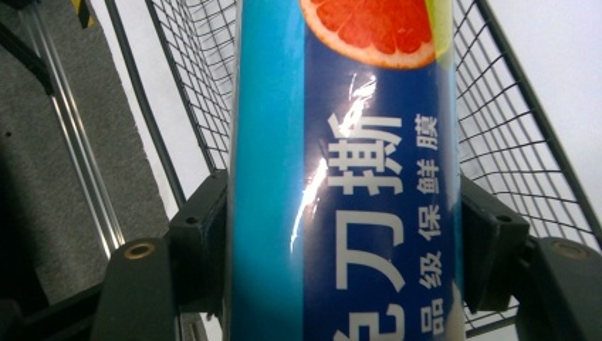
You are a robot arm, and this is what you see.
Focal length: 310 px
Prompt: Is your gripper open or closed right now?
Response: Closed

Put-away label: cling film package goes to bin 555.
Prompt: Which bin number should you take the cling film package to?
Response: Bin 555

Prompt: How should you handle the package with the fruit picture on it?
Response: Grip gently, avoid crushing it

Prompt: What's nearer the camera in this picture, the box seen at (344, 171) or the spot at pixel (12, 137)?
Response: box seen at (344, 171)

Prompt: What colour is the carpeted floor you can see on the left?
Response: Grey

